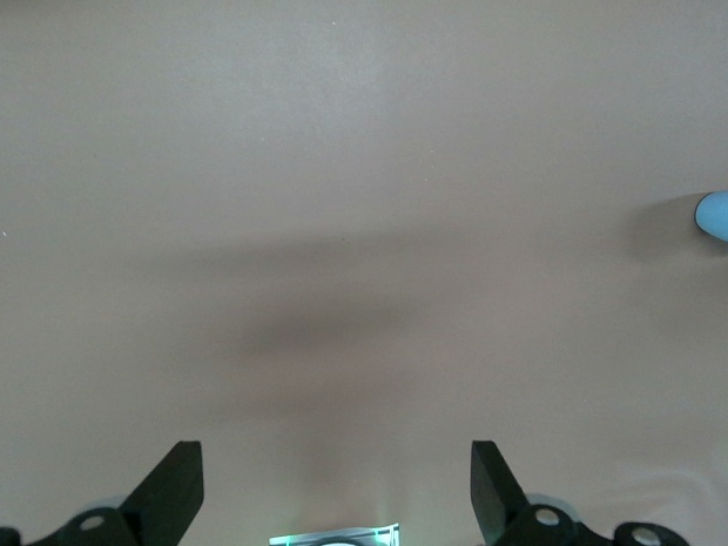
Estimate depth: the surface at (601, 86).
[1] 111.1 centimetres
[2] 53.4 centimetres
-> 2
In three-dimensional space, how far apart are the surface at (18, 413) and the surface at (191, 534)?
[1] 4.6 centimetres
[2] 29.5 centimetres
[3] 8.6 centimetres
[4] 15.9 centimetres
-> 2
i need the depth for the surface at (400, 218)
[1] 55.8 centimetres
[2] 119.0 centimetres
[3] 253.6 centimetres
-> 1
